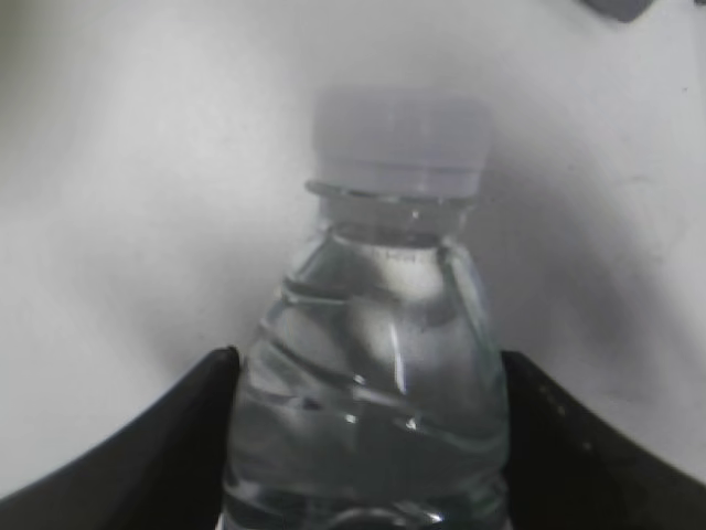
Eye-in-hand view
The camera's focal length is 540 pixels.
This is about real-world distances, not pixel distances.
The Euclidean distance from the point at <341, 236> to the point at <646, 76> measures 7.8 centimetres.
Seen from the camera, of the point at <47, 420> and the point at <646, 76> the further one is the point at <47, 420>.
The point at <21, 441> has a depth from the camera of 15.0 centimetres.
A string stretched from the point at <47, 420> to the point at <9, 52> would measure 9.4 centimetres.
The straight-line distance between the point at <21, 441> and the point at <343, 24> is 13.8 centimetres.
The point at <94, 347> is at a depth of 14.3 centimetres.
